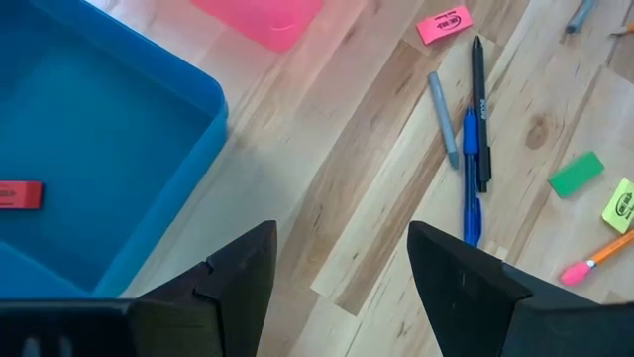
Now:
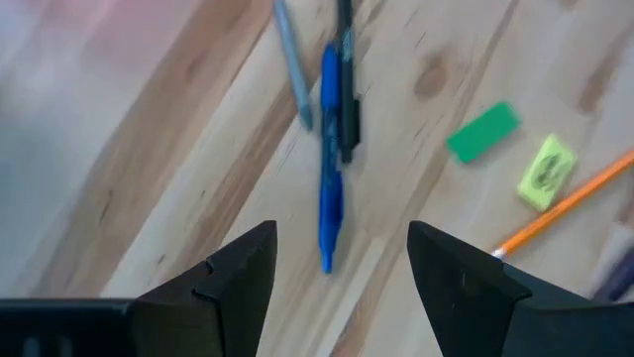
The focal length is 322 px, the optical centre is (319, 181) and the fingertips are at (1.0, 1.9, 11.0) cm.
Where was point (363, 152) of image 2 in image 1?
[491, 185]
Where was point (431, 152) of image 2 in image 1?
[538, 187]
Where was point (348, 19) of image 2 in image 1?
[481, 91]
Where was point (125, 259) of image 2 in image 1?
[331, 253]
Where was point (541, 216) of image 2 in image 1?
[621, 237]
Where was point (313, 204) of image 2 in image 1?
[458, 220]
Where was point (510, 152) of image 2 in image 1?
[594, 190]
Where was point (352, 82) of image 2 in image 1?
[486, 135]
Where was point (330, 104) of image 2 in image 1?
[470, 150]
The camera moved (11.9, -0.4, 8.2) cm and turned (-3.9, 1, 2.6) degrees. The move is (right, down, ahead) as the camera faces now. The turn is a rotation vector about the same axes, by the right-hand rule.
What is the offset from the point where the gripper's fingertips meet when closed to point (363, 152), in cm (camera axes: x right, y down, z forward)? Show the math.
Match in image 1: (491, 185)
Lens distortion: small
With the camera's turn undone = (491, 185) rotated by (3.9, -1, -2.6) degrees = (484, 155)
Disparity in x = 484 - 363 = 121 px
Pixels from centre = 484 - 319 = 165 px
Depth = (focal length × move right - pixels from centre × move ahead) / disparity = (322 × 11.9 - 165 × 8.2) / 121 = (3831.8 - 1353) / 121 = 2478.8 / 121 = 20.5 cm
Right of the camera = (x - centre x) × depth / focal length = (363 - 319) × 20.5 / 322 = 2.8 cm
Down from the camera = (y - centre y) × depth / focal length = (152 - 181) × 20.5 / 322 = -1.8 cm
Offset = (right, down, depth) - fingertips = (2.8, -1.8, 20.5) - (1.0, 1.9, 11.0) = (1.8, -3.7, 9.5) cm
Between the fingers? no
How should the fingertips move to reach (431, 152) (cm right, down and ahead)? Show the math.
Match in image 1: (538, 187)
Lens distortion: small
With the camera's turn undone = (538, 187) rotated by (3.9, -1, -2.6) degrees = (530, 155)
Disparity in x = 530 - 431 = 99 px
Pixels from centre = 530 - 319 = 211 px
Depth = (focal length × move right - pixels from centre × move ahead) / disparity = (322 × 11.9 - 211 × 8.2) / 99 = (3831.8 - 1730.2) / 99 = 2101.6 / 99 = 21.2 cm
Right of the camera = (x - centre x) × depth / focal length = (431 - 319) × 21.2 / 322 = 7.4 cm
Down from the camera = (y - centre y) × depth / focal length = (152 - 181) × 21.2 / 322 = -1.9 cm
Offset = (right, down, depth) - fingertips = (7.4, -1.9, 21.2) - (1.0, 1.9, 11.0) = (6.4, -3.8, 10.2) cm
Between the fingers? no
